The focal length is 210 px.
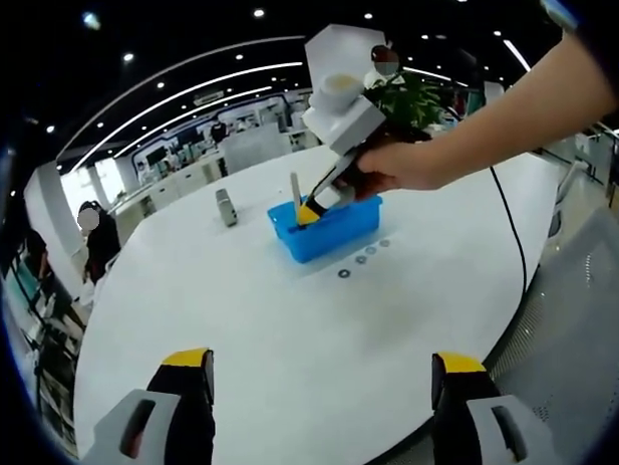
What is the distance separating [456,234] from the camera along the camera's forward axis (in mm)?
294

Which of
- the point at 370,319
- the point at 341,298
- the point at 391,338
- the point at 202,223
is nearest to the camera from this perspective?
the point at 391,338

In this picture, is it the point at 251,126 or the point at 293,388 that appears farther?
the point at 251,126

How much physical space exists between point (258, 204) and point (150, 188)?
2.42 m

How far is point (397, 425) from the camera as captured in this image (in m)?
0.11

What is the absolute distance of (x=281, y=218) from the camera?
388 mm

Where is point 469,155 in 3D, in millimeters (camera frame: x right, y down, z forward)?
(141, -74, 142)

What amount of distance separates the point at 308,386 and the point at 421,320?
0.451 ft

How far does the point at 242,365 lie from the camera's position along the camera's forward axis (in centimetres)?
19.3

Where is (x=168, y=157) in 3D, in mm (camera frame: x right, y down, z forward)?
(-3467, -1899, 4109)

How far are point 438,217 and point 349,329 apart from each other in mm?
277

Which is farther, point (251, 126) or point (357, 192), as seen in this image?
point (251, 126)

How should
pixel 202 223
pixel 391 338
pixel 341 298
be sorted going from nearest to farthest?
pixel 391 338 → pixel 341 298 → pixel 202 223

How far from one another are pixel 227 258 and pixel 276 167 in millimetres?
621

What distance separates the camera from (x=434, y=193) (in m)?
0.43

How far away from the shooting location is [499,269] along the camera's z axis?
20.9cm

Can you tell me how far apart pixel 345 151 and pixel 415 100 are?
56.8 cm

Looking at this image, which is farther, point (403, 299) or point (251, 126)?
point (251, 126)

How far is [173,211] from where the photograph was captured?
2.544 feet

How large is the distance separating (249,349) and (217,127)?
214.91 inches

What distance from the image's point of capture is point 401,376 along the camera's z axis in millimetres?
148

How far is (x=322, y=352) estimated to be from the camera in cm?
19.2

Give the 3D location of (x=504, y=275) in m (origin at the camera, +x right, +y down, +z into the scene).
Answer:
(0.270, 0.053, 0.197)
